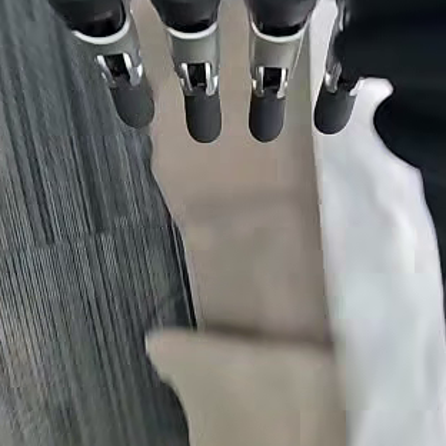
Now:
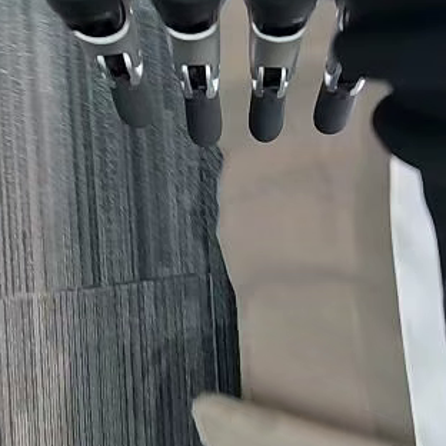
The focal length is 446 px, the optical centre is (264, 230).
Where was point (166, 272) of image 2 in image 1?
[124, 221]
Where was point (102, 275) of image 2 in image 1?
[54, 231]
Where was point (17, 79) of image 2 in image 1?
out of view
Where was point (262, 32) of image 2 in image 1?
on the gripper
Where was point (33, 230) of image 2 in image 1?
out of view
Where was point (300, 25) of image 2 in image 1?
on the gripper
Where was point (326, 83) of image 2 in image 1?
on the gripper
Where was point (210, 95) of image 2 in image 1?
on the gripper
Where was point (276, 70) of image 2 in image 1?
on the gripper
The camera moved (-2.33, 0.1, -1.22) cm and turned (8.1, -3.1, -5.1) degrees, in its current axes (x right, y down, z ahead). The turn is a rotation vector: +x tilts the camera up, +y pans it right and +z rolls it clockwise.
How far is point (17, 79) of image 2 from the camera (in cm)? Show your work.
In image 1: out of view, so can't triangulate
Estimated depth ≈ 54.4 cm
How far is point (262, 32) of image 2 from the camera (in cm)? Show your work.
In image 1: it moves with the camera, so can't triangulate
Estimated depth ≈ 12.8 cm
